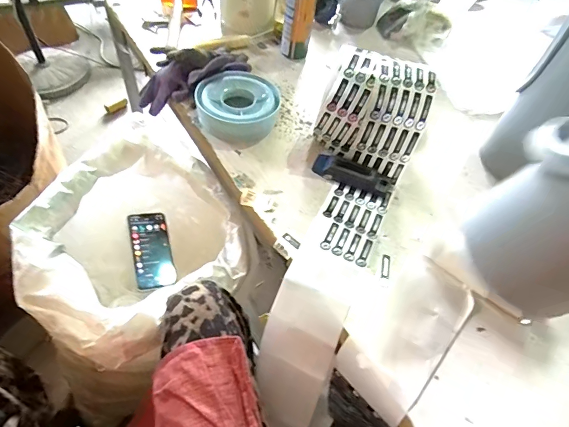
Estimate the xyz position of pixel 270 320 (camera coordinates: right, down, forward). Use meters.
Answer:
(-0.021, 0.150, 0.513)

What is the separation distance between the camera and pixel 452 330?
49.3 cm

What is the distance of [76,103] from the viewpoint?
5.115ft

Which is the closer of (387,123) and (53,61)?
(387,123)

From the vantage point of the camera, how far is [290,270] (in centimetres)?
52.6

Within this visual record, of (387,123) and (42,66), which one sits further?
(42,66)

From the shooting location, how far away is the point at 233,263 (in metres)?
0.632

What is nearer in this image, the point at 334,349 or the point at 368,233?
the point at 334,349

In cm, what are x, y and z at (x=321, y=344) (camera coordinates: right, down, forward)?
(4.9, 17.5, 49.4)

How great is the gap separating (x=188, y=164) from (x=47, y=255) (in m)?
0.269

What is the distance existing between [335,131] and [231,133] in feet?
0.647

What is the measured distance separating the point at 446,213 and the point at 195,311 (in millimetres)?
425

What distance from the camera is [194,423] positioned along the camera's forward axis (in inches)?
17.04

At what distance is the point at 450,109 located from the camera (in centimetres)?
79.7

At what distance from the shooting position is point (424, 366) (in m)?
0.462

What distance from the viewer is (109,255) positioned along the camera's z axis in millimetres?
660

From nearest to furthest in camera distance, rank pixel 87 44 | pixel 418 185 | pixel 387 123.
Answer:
pixel 387 123 < pixel 418 185 < pixel 87 44

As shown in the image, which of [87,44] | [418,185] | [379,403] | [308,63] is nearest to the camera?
[379,403]

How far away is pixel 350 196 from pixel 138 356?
427mm

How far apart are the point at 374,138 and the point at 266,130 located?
0.673ft

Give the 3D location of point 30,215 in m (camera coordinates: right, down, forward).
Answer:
(-0.403, 0.003, 0.556)

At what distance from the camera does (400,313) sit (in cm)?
50.0

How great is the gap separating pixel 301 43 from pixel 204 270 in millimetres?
551
